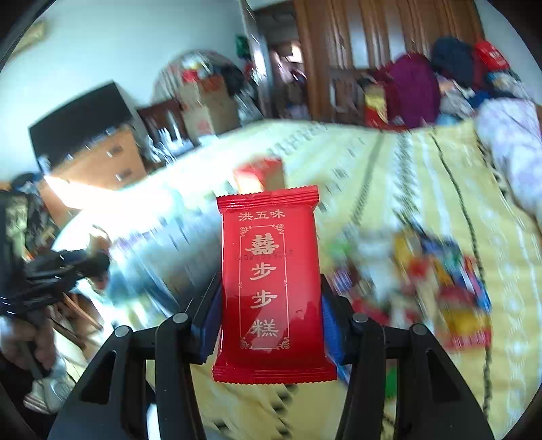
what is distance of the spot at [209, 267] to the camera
29.8 centimeters
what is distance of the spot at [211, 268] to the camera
30.2 centimeters
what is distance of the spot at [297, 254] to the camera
10.7 centimeters
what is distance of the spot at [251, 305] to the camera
9.9 centimeters
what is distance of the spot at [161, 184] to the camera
76.1 centimeters
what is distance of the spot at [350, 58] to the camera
134.5 centimeters
